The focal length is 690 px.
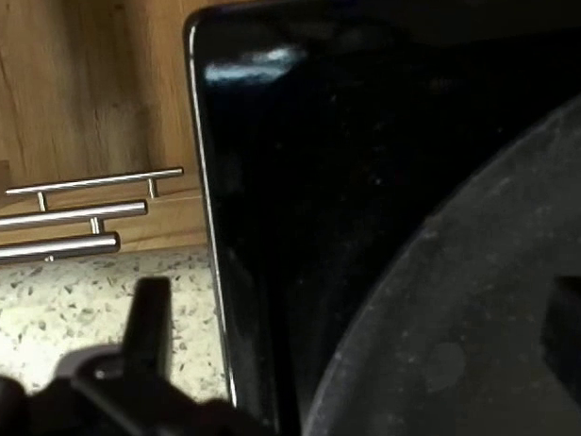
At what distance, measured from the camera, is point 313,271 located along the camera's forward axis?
233mm

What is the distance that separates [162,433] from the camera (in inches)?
3.69

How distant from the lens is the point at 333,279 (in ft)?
0.770

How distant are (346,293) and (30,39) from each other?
3.160 feet

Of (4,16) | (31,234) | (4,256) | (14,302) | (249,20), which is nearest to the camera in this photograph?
(249,20)

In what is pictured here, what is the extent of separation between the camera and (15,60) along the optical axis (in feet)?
3.451

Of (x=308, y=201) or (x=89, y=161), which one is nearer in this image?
(x=308, y=201)

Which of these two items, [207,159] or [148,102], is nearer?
[207,159]

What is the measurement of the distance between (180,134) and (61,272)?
81.1cm

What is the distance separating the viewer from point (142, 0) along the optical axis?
1.048 metres

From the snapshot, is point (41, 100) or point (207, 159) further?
point (41, 100)

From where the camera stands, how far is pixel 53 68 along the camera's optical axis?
105.5 centimetres

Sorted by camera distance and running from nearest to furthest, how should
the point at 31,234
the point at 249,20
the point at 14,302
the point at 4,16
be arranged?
the point at 249,20
the point at 14,302
the point at 31,234
the point at 4,16

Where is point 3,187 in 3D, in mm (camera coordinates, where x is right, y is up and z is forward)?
(-463, 50, 1081)

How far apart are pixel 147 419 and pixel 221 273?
0.423ft

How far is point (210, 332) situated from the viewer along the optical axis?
286 mm

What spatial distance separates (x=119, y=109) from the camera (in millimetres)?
1069

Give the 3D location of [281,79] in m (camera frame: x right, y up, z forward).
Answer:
(-0.003, 0.044, 0.221)

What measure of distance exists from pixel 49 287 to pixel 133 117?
2.706 ft

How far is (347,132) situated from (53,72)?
36.89 inches

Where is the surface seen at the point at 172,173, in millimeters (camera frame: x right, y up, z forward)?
(-131, 49, 754)

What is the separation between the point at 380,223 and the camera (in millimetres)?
234

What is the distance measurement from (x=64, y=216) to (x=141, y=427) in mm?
403
